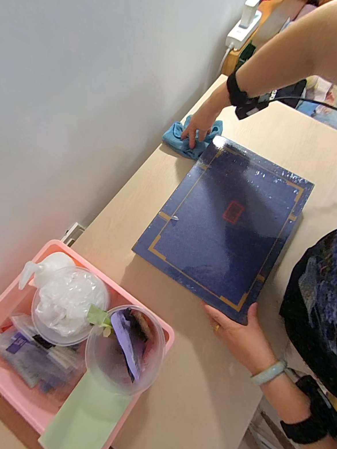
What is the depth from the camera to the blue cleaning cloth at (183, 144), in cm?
59.3
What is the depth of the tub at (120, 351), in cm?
30.9
